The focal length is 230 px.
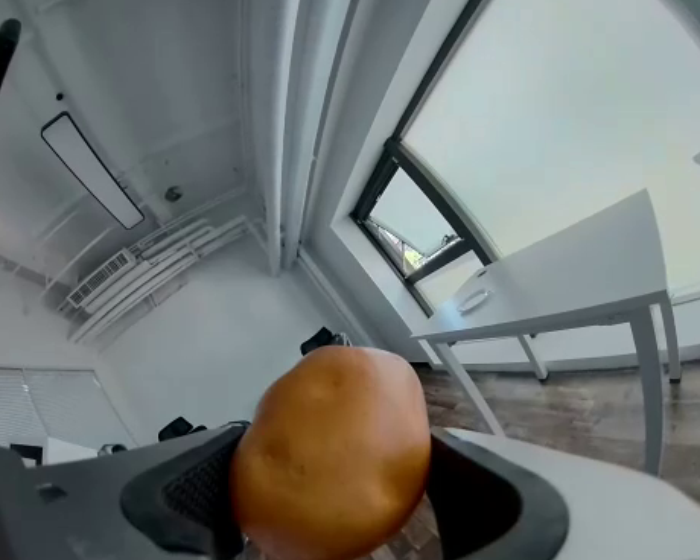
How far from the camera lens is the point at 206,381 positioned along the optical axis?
2.313 meters

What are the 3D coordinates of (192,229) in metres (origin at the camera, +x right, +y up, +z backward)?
(-1.912, 0.681, -2.465)

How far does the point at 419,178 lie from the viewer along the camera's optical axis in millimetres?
1519

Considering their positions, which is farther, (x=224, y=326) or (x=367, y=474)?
(x=224, y=326)

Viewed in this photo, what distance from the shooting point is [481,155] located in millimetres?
1196

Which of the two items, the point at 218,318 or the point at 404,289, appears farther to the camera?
the point at 218,318

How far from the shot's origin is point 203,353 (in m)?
2.419

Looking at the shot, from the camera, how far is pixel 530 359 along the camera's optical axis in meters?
1.102

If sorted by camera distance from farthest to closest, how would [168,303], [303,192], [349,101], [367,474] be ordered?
1. [168,303]
2. [303,192]
3. [349,101]
4. [367,474]

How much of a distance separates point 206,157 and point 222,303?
177.1cm

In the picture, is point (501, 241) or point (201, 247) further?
point (201, 247)

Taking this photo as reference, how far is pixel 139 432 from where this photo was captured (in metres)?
1.814

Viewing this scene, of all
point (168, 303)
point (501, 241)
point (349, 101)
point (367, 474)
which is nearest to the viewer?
point (367, 474)

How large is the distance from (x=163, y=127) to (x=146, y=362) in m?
2.707

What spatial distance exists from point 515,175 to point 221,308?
313.0cm

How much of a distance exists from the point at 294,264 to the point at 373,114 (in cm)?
224.3

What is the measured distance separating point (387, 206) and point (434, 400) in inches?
68.61

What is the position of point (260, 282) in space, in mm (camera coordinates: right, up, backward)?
(-1175, -14, -2912)

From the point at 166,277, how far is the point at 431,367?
3227mm

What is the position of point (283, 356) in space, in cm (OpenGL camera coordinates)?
(-82.2, -95.2, -267.5)

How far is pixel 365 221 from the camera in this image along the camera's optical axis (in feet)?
7.618

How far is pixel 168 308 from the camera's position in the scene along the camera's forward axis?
247.4cm

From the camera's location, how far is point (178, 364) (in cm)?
228.6
